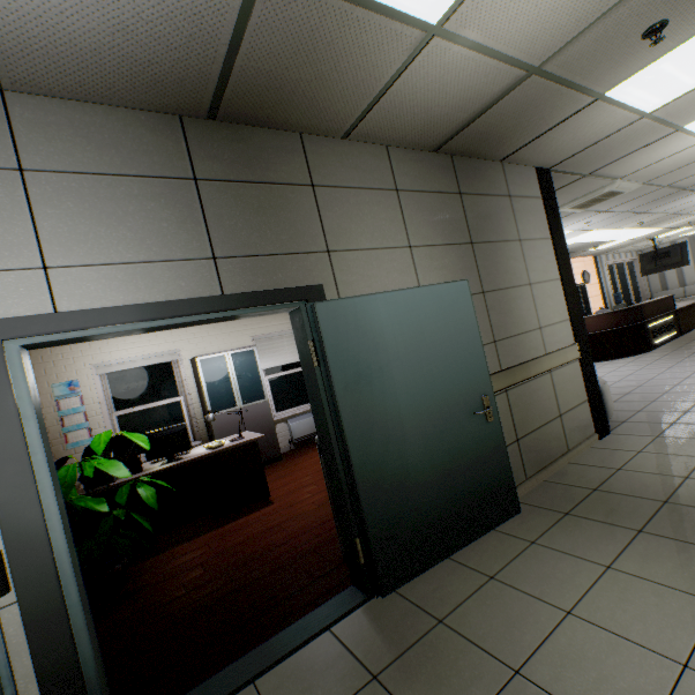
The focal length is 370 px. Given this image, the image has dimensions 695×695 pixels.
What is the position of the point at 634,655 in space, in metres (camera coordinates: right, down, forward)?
(1.34, 1.44, 1.69)

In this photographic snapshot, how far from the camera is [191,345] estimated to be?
22.4 ft

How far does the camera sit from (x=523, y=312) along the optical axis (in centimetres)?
388

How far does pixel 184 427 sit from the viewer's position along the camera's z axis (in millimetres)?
4512

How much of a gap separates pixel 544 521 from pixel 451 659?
4.91 ft

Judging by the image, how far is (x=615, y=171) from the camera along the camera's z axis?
519 cm

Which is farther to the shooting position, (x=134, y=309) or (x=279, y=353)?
(x=279, y=353)

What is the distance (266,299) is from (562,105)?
300 cm

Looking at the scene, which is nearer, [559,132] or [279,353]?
[559,132]

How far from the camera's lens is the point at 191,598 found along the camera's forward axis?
301cm

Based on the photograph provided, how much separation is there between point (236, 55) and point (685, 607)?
12.1 ft

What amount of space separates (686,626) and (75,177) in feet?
12.5

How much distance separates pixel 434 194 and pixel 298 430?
217 inches

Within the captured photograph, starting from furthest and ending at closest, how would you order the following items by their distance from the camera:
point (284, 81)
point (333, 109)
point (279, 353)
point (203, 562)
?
point (279, 353) → point (203, 562) → point (333, 109) → point (284, 81)

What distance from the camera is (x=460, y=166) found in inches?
143

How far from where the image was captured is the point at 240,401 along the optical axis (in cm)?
662

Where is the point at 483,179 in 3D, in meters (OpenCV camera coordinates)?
(1.39, -1.71, 3.81)

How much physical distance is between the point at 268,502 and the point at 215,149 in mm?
4107

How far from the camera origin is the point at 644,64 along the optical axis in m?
2.82

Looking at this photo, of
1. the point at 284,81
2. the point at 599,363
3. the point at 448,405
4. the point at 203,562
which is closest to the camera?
the point at 284,81

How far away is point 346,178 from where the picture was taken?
2.88m

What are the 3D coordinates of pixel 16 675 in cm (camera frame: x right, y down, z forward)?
(-142, 141, 156)

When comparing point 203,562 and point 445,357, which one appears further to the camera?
point 203,562
